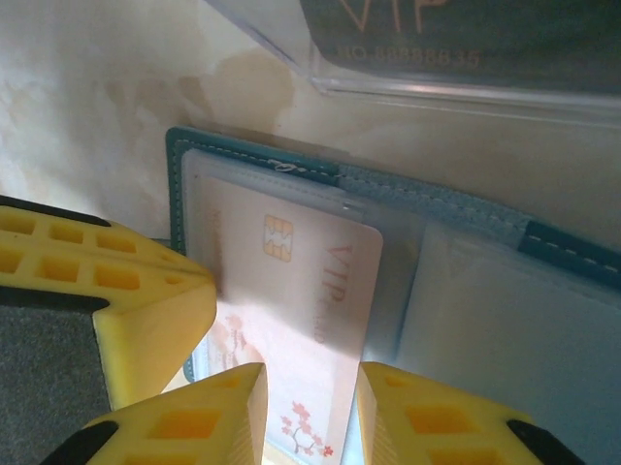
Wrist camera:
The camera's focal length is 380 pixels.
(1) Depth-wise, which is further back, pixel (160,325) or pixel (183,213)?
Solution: Pixel (183,213).
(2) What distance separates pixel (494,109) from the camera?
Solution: About 2.8 inches.
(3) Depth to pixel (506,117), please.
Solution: About 2.8 inches.
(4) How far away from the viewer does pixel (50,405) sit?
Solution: About 3.1 inches.
